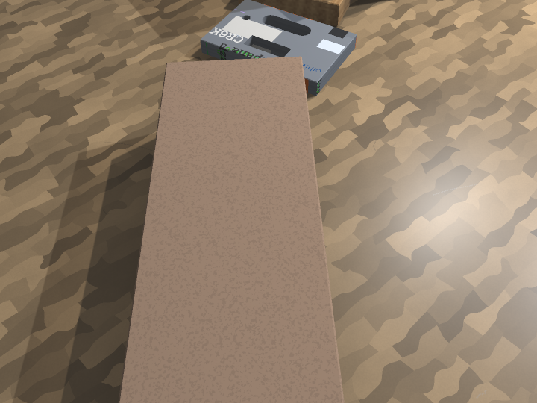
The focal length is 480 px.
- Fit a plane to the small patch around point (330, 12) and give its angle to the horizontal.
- 90°
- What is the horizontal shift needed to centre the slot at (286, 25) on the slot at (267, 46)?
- 3 centimetres
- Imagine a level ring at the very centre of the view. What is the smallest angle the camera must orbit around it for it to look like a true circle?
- 36°
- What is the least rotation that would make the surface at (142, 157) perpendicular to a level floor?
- 90°
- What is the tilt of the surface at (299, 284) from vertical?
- 90°
